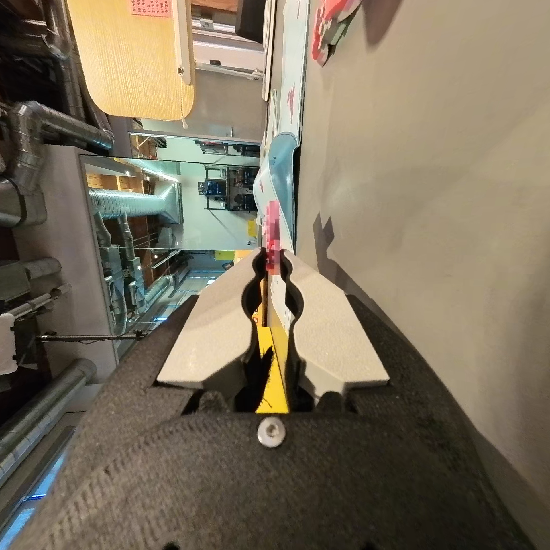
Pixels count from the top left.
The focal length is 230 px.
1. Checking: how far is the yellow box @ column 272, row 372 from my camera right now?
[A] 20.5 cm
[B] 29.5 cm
[B] 29.5 cm
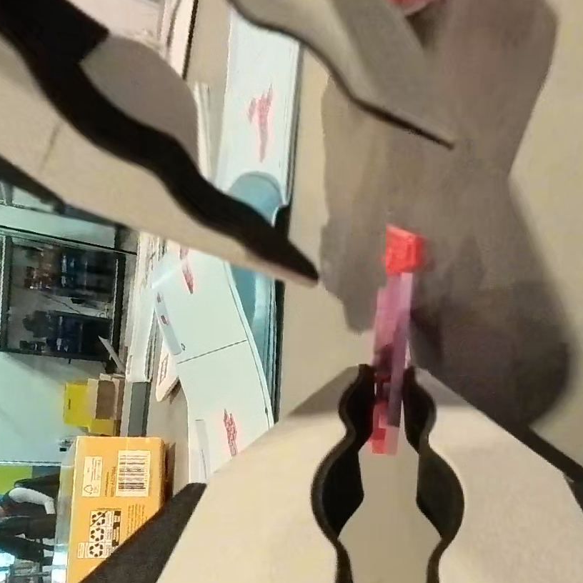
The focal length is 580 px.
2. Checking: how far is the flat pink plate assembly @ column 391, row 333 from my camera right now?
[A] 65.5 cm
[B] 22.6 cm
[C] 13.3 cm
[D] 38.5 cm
[C] 13.3 cm
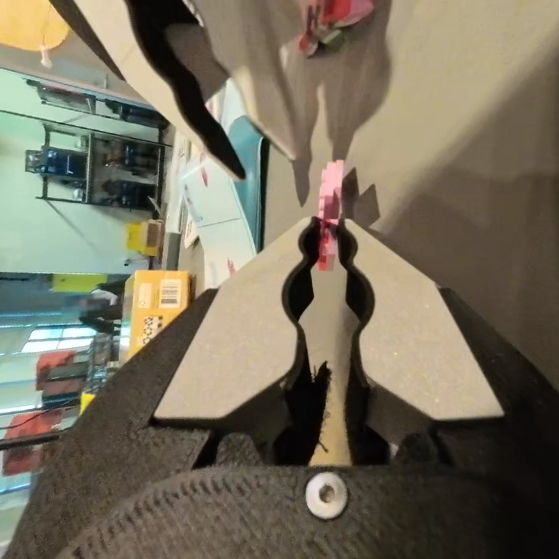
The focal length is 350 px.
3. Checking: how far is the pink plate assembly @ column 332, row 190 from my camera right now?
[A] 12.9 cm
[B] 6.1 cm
[A] 12.9 cm
